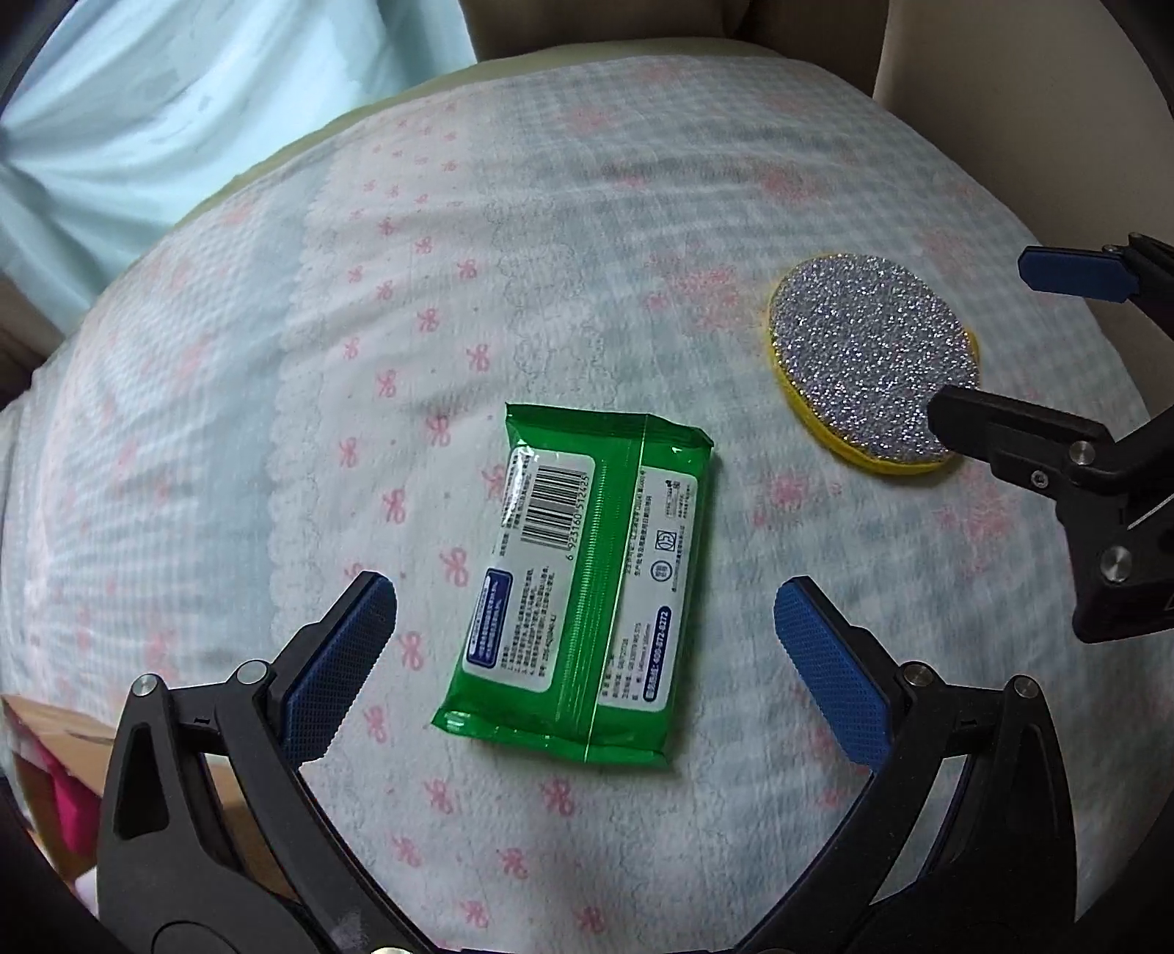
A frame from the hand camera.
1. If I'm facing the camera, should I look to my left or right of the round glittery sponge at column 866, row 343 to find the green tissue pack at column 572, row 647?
Right.
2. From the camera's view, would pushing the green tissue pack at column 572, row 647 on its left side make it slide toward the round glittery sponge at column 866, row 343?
Yes.
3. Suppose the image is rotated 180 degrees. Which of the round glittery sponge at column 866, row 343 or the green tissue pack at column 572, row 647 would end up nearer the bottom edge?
The round glittery sponge.
